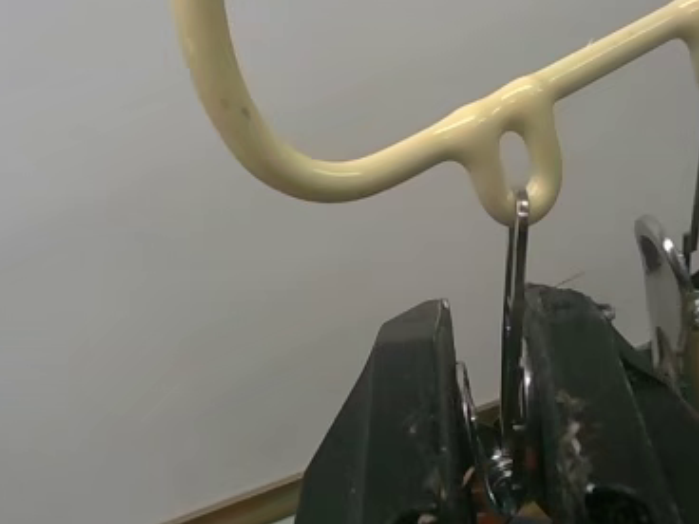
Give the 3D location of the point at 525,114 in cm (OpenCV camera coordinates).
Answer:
(2.5, -2.1, 10.3)

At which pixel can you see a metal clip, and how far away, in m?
(510,462), 0.089 m

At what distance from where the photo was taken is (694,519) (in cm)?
6.0

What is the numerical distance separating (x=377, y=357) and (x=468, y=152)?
0.109 feet

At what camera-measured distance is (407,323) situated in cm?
9.6

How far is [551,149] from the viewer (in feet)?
0.352

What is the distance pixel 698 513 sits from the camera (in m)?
0.061

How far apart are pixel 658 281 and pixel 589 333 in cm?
5.5

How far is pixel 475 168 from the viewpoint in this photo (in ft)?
0.343

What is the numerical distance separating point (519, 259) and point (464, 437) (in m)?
0.034

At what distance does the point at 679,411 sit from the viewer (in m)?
0.071

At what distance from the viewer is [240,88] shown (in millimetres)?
88

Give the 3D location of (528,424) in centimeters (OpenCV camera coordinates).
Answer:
(2.1, 1.9, 8.6)

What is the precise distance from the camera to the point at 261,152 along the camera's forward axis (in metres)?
0.094
